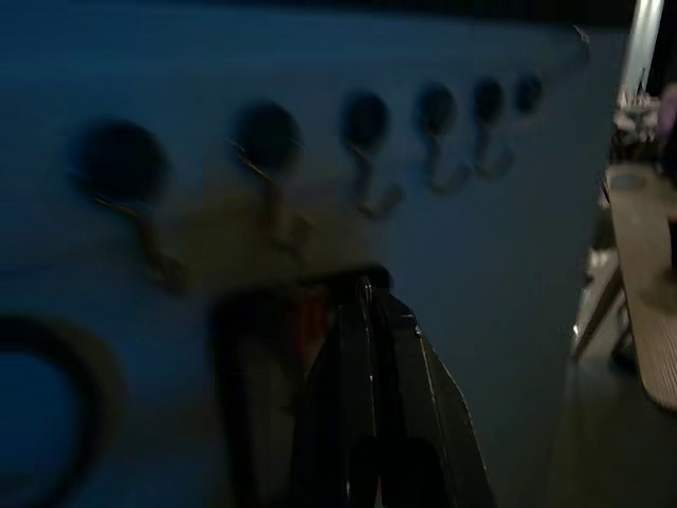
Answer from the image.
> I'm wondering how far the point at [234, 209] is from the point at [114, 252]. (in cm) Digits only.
3.3
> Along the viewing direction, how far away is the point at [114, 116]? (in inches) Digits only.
3.7
